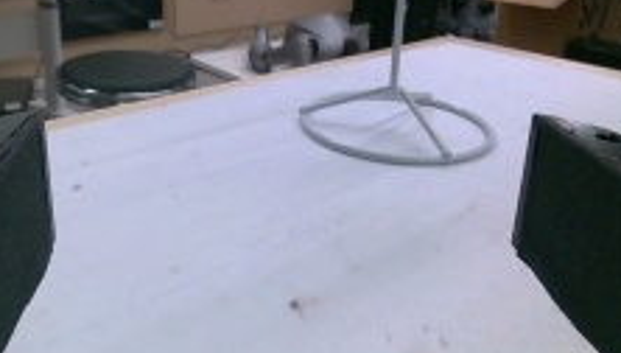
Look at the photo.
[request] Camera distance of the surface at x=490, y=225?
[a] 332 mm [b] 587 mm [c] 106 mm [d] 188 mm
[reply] [a] 332 mm
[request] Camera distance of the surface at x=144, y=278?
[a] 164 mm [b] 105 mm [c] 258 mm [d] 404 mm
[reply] [c] 258 mm
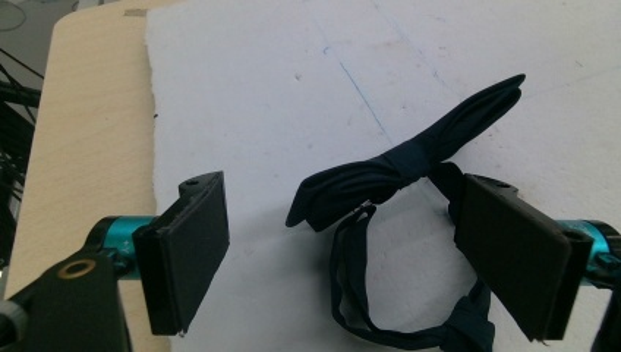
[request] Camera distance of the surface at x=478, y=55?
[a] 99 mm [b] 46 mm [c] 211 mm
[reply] [c] 211 mm
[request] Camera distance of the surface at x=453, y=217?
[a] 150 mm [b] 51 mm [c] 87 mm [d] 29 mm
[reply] [a] 150 mm
